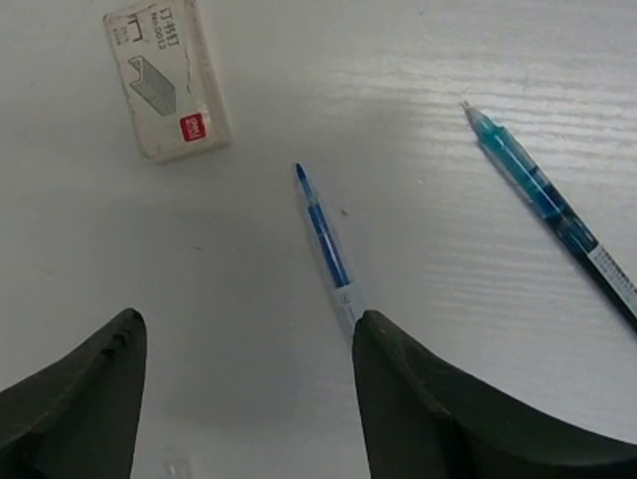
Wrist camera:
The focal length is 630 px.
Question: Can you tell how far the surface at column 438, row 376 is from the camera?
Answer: ~10.1 centimetres

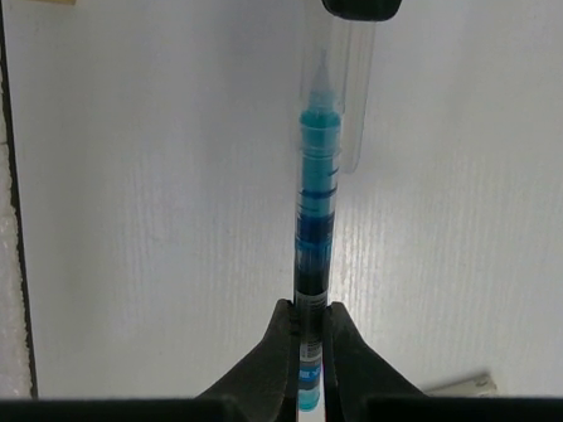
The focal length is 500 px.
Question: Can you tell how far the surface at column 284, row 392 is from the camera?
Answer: ~8.0 centimetres

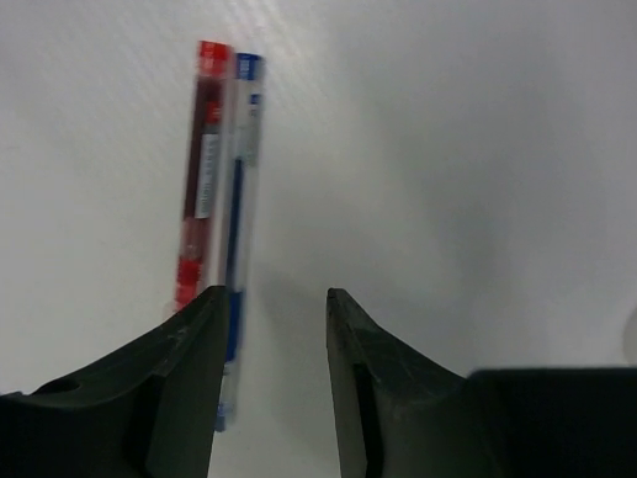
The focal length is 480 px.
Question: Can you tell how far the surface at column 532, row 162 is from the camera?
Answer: ~16.2 centimetres

